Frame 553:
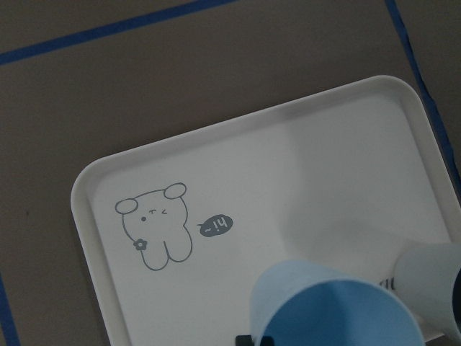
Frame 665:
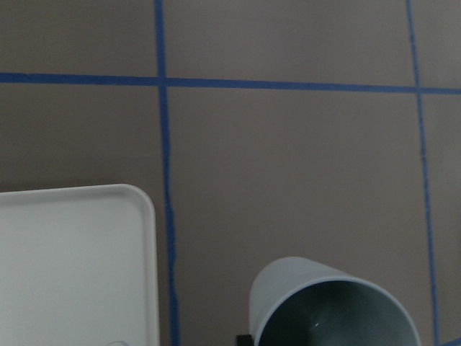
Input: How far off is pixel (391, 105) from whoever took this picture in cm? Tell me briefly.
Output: 48.8 centimetres, roughly.
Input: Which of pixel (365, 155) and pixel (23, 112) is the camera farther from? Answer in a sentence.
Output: I'd go with pixel (365, 155).
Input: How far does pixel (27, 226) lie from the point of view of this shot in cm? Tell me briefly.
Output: About 31.8 centimetres from the camera.
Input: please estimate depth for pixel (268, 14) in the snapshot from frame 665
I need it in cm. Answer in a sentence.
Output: It's 42.7 centimetres away.
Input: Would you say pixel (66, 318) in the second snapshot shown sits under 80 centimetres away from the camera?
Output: Yes
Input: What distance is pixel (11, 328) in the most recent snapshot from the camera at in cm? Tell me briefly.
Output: Around 30.7 centimetres.
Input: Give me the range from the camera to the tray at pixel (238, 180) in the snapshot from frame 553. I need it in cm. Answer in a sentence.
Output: The depth is 28.7 centimetres.
